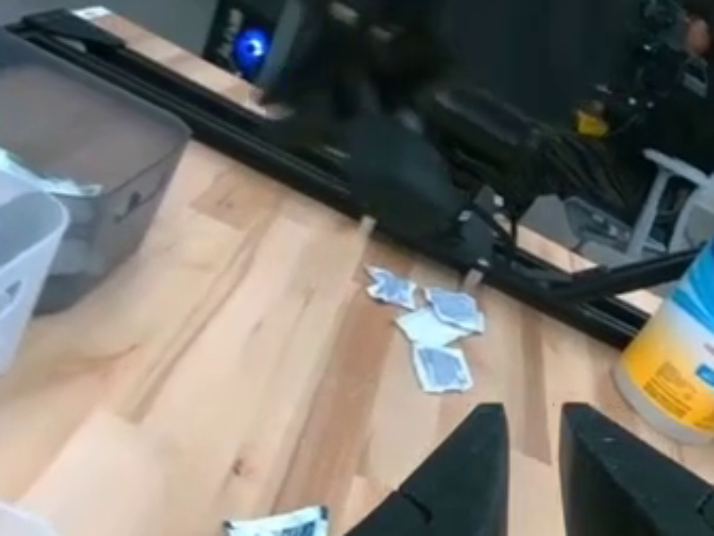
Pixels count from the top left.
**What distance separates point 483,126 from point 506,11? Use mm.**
316 millimeters.

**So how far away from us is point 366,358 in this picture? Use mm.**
473 millimeters.

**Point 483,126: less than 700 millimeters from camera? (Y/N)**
Y.

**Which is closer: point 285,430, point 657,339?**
Point 285,430.

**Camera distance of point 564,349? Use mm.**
594 millimeters.

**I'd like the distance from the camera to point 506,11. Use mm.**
243 millimeters.

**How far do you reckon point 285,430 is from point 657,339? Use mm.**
330 millimeters.

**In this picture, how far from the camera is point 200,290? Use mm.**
465 millimeters.

